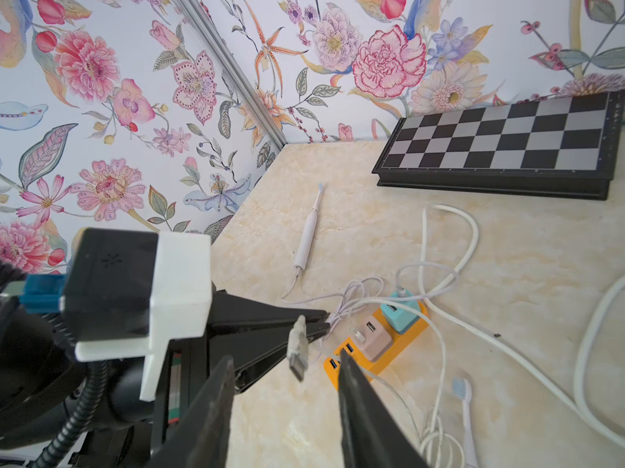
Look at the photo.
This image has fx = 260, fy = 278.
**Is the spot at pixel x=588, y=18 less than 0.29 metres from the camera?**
no

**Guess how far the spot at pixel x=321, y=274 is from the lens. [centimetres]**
51.7 centimetres

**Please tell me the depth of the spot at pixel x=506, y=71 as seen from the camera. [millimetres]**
449 millimetres

